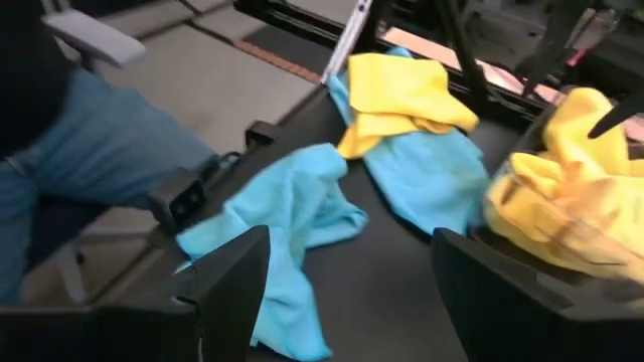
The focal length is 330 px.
distance from fingertips to the yellow towel at pixel (400, 100):
38.2 centimeters
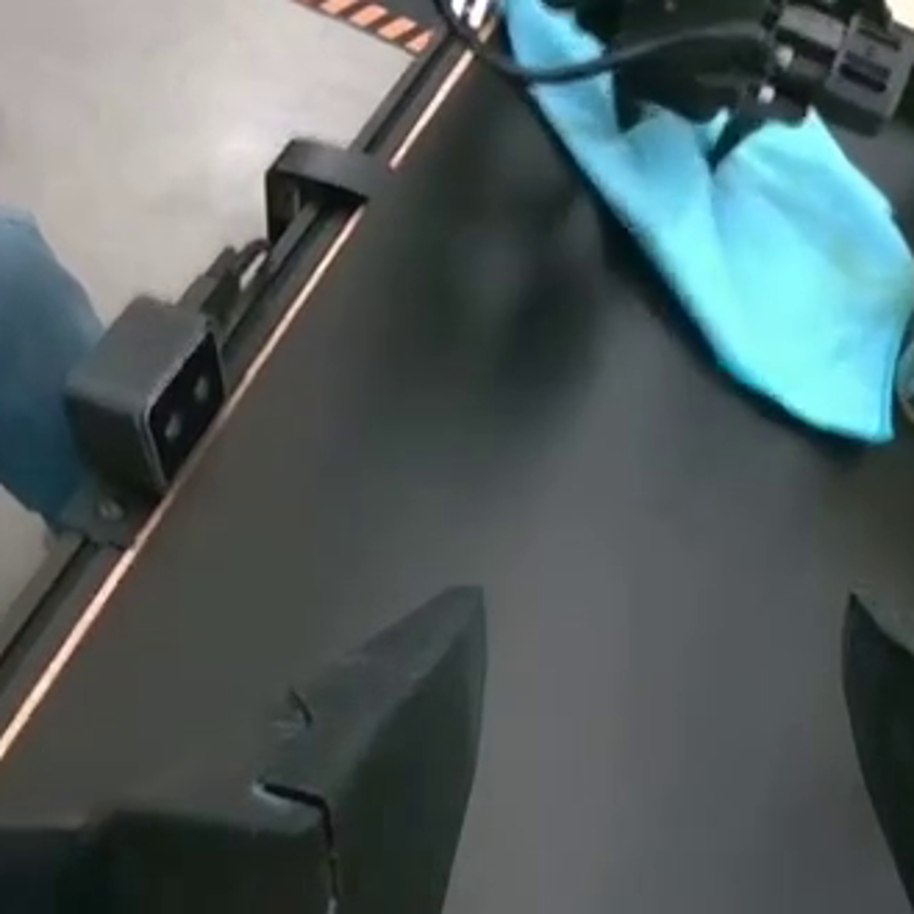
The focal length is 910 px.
distance from fingertips to the blue towel at pixel (770, 240):
37.1 centimeters
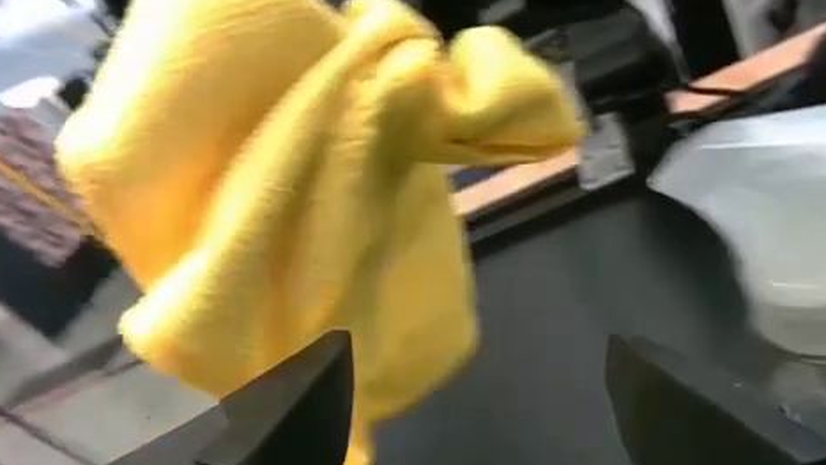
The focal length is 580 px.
distance from fingertips to the yellow cloth at pixel (275, 117):
6.9 centimeters
